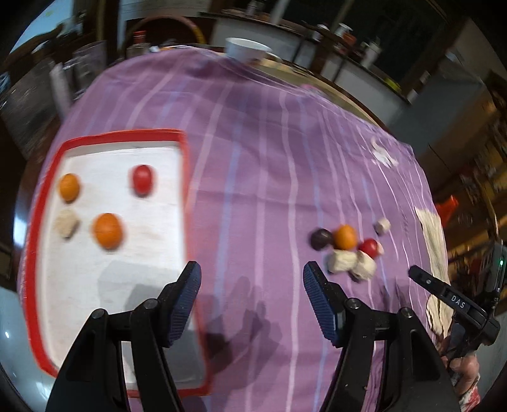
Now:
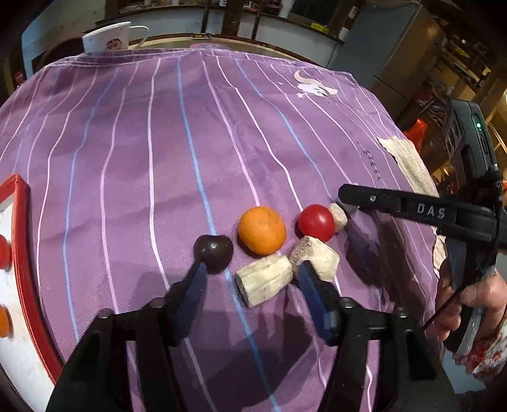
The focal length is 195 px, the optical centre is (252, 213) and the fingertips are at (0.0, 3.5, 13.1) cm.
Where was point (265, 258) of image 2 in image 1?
[344, 251]
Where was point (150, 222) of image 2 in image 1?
[290, 212]
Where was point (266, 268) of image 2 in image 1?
[348, 255]
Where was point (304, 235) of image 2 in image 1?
[360, 250]
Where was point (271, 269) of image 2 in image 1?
[350, 256]
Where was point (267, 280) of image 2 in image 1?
[346, 261]
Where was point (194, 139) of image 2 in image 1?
[314, 173]
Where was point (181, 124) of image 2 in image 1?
[305, 158]
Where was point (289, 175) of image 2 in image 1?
[359, 215]
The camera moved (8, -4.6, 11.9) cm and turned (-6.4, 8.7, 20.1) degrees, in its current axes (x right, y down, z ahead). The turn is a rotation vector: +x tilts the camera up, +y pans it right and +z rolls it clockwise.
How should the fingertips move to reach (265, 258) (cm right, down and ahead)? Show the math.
In image 1: (344, 251)
Lens distortion: small
Without the rotation = (344, 251) rotated by (6.4, -8.7, -20.1) degrees = (313, 201)
Shift in y = 201 - 258 = -57 px
Pixels from centre = 201 - 213 = -12 px
Depth = (focal length * move down - pixels from centre * move ahead) / shift = (195 * (-4.6) - (-12) * 11.9) / (-57) = (-897 - (-142.8)) / (-57) = -754.2 / (-57) = 13.2 cm
Right of the camera = (x - centre x) * depth / focal length = (265 - 252) * 13.2 / 195 = 0.9 cm
Down from the camera = (y - centre y) * depth / focal length = (258 - 213) * 13.2 / 195 = 3.0 cm
Offset = (right, down, depth) - fingertips = (0.9, 3.0, 13.2) - (0.0, 3.5, 13.1) = (0.9, -0.5, 0.1) cm
Would the fingertips close on that exact spot? yes
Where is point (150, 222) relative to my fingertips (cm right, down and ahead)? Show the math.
In image 1: (290, 212)
Lens distortion: too large to triangulate
Depth: about 13.3 cm
Right of the camera: about -7.7 cm
Down from the camera: about 0.7 cm
Offset = (right, down, depth) - fingertips = (-7.7, 0.7, 13.3) - (0.0, 3.5, 13.1) = (-7.7, -2.8, 0.2) cm
Would the fingertips close on that exact spot? no
